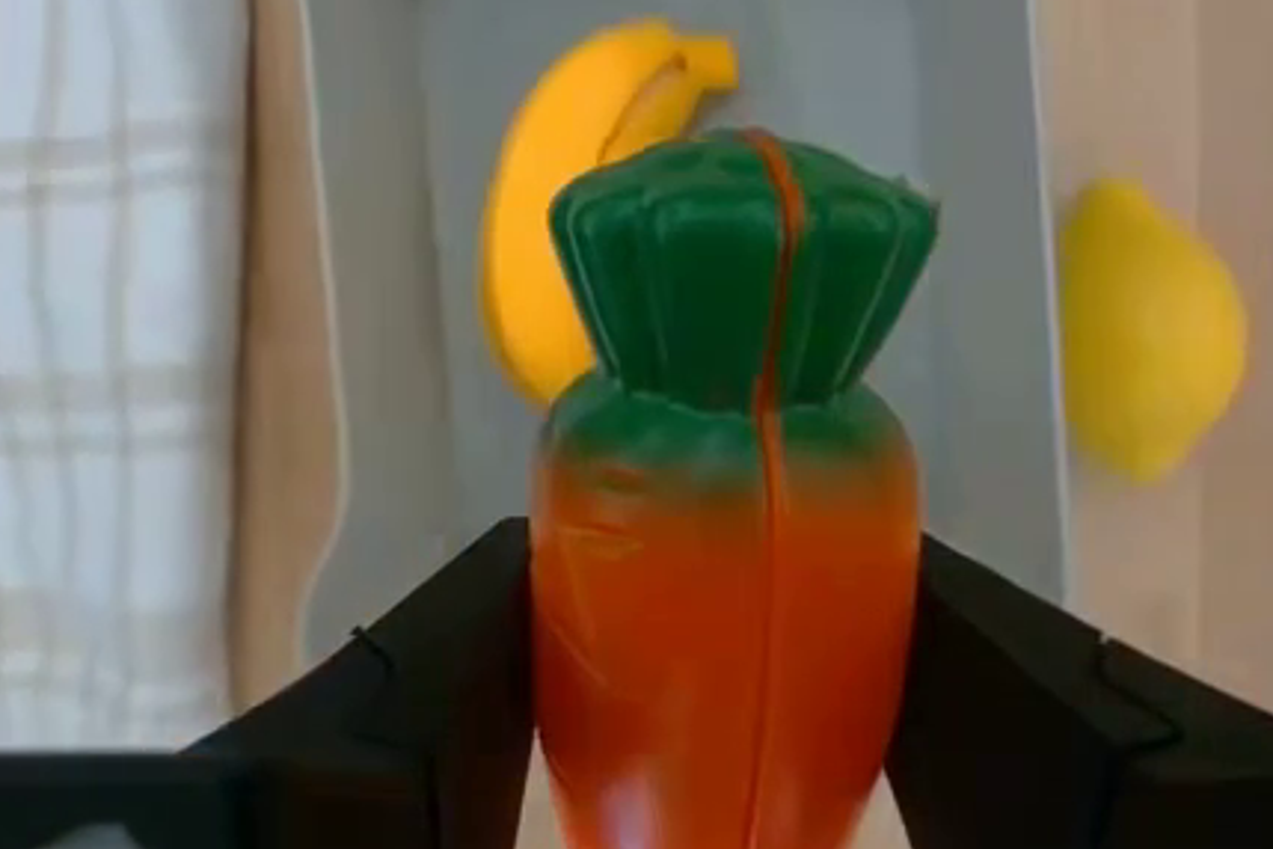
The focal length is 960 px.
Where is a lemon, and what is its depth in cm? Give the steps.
Location: (1152, 325)
Edge pixels: (1152, 200), (1152, 479)
Apparent span = 479 − 200 = 279 px
Physical span ≈ 5.8 cm
Depth = focal length × physical span / apparent span = 960 × 5.8 / 279 = 20.0 cm
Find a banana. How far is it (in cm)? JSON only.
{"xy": [612, 102], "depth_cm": 21.1}
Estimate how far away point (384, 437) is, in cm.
21.8
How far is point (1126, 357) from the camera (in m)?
0.189
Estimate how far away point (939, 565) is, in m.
0.088
